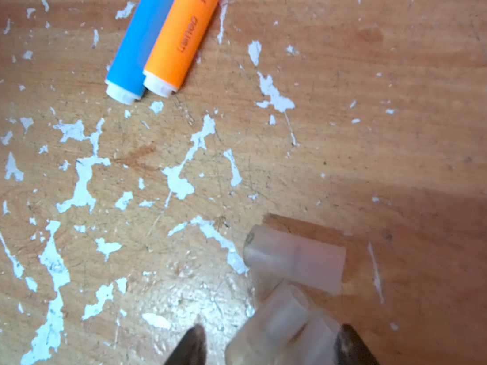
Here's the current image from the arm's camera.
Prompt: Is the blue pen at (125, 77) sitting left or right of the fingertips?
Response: left

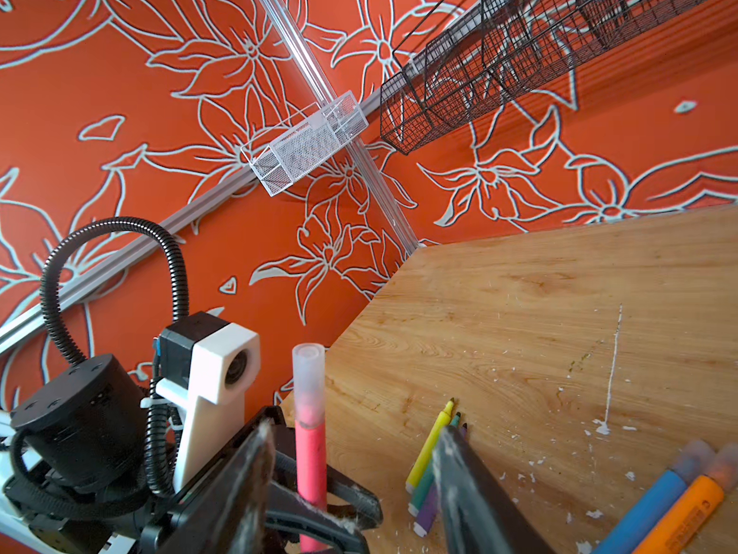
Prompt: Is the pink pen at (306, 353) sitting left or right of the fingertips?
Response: left

